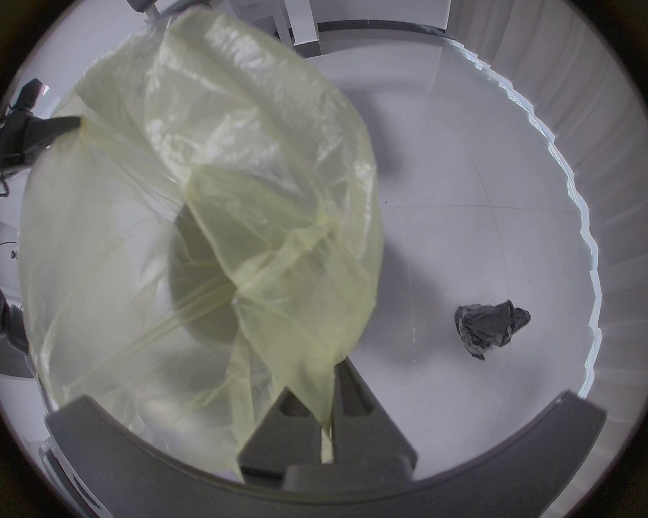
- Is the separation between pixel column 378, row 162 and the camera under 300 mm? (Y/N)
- N
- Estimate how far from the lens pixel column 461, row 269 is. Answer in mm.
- Roughly 336 mm
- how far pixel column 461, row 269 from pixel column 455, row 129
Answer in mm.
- Roughly 471 mm
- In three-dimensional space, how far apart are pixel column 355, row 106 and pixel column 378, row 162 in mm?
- Roughly 278 mm
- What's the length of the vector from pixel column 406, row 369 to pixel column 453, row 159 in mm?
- Roughly 558 mm
